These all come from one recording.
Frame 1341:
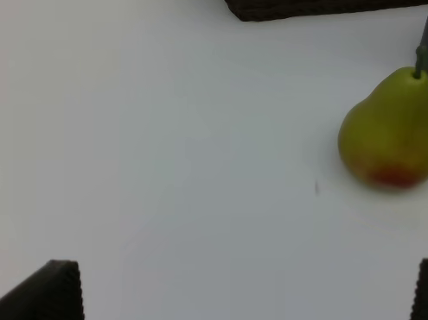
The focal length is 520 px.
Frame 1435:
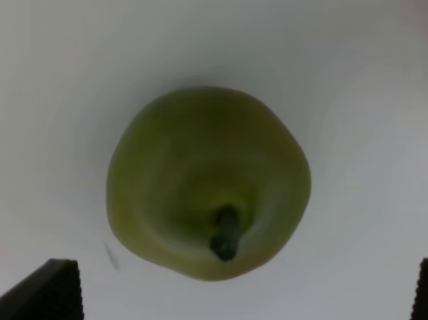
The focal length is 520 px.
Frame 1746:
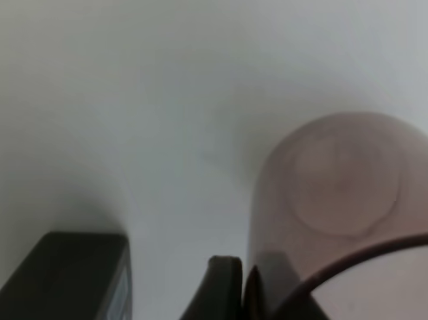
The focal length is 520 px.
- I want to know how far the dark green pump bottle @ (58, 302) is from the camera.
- 17.0 cm
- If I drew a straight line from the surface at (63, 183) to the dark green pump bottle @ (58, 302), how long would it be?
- 4.7 cm
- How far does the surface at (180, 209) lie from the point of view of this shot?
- 20.1 cm
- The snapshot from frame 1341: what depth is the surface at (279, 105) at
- 43.7 cm
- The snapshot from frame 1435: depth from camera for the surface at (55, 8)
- 21.7 cm
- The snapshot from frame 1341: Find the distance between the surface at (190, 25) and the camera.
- 50.0 cm
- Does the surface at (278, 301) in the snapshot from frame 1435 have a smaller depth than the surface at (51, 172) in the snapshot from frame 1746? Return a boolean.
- false
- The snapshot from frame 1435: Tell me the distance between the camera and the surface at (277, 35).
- 22.1 cm
